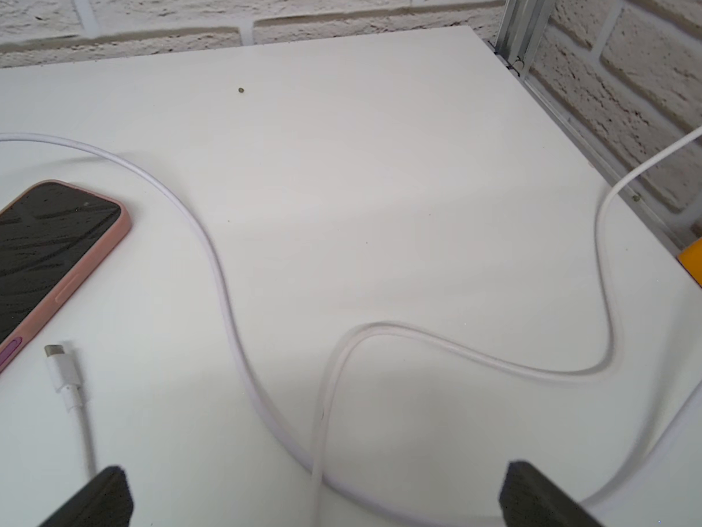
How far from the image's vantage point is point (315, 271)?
0.720 feet

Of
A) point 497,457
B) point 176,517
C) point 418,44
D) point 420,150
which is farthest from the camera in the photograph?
point 418,44

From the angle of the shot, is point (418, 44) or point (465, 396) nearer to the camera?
point (465, 396)

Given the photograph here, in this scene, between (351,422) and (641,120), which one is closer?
(351,422)

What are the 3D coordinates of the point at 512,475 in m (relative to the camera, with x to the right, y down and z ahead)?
(0.042, 0.052, 0.105)

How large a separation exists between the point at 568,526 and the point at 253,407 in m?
0.12

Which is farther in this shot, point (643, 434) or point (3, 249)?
point (3, 249)

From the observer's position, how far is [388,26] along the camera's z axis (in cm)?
40.7

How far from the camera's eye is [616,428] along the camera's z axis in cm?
17.5

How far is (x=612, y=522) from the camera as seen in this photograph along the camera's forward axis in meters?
0.15

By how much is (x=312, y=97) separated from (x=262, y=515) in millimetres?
291

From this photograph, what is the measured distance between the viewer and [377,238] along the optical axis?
237 millimetres

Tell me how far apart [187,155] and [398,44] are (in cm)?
24.4

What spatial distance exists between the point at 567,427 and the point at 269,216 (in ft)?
0.61

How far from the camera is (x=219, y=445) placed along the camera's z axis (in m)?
0.16

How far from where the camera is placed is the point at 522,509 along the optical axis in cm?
9.7

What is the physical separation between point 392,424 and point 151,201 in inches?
7.82

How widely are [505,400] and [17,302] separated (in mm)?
242

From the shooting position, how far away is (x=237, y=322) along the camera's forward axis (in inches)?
7.75

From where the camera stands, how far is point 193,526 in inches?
5.60

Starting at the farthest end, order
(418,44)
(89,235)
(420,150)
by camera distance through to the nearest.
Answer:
(418,44) → (420,150) → (89,235)

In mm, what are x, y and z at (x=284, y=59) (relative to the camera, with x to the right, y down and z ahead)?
(-66, -184, 377)

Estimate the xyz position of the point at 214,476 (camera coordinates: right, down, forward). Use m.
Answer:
(-0.056, 0.080, 0.153)
